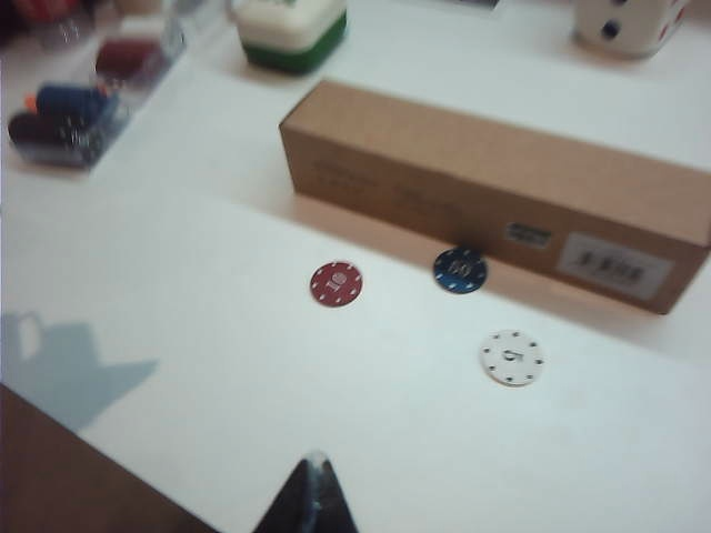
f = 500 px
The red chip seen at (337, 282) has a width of 4 cm.
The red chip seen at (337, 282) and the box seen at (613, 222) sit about 18 cm from each other.
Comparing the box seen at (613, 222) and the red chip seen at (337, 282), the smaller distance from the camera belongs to the box.
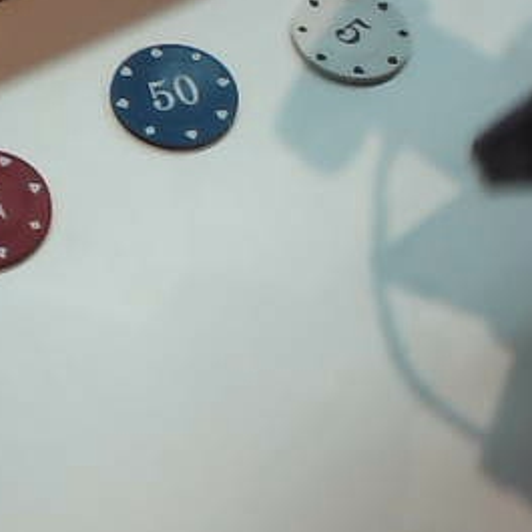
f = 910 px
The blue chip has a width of 4 cm.
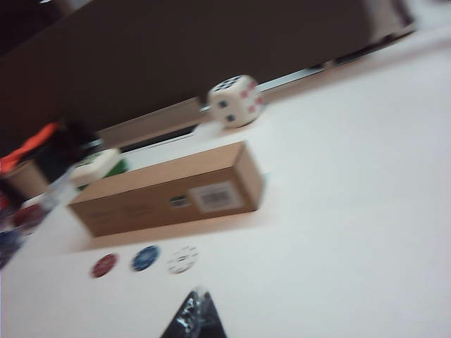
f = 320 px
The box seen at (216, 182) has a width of 9 cm.
